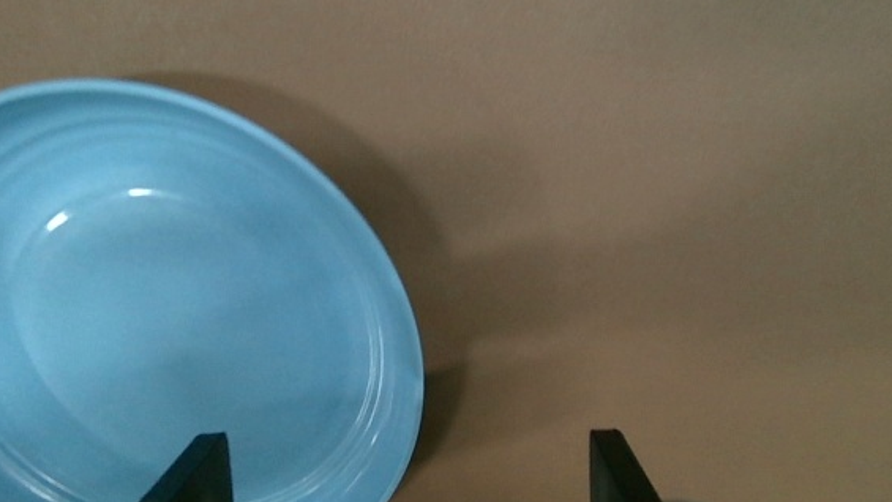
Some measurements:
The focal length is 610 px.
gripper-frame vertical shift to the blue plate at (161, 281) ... 0.032 m up
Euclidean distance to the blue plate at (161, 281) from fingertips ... 0.109 m
